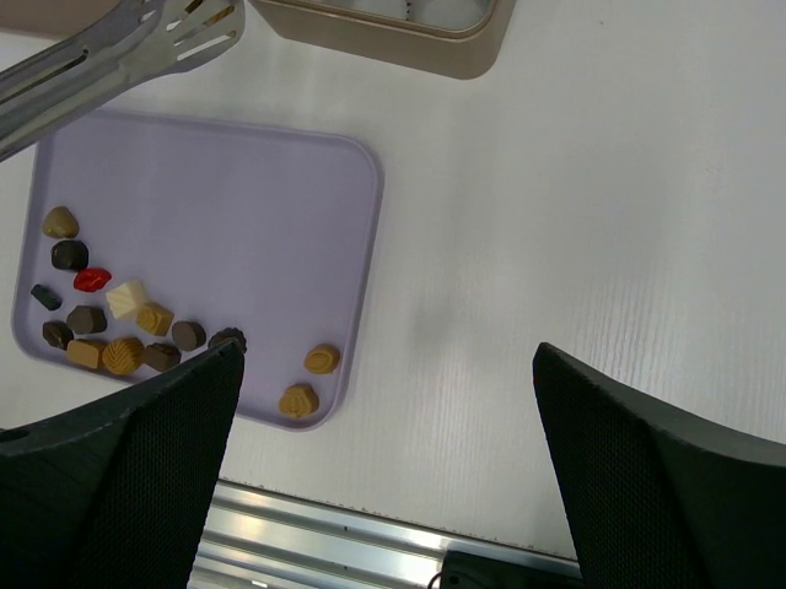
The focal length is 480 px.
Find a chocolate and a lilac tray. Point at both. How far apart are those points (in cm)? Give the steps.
Chocolate: at (69, 254), depth ≈ 39.4 cm
Lilac tray: at (243, 226), depth ≈ 37.4 cm
Gap across the image ≈ 15.3 cm
Depth gap = 39.4 − 37.4 = 2.0 cm
Straight-line distance = √(gap across the image² + depth gap²) = √(15.3² + 2.0²) = 15.4 cm
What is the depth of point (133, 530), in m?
0.089
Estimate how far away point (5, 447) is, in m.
0.068
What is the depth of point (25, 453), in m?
0.064
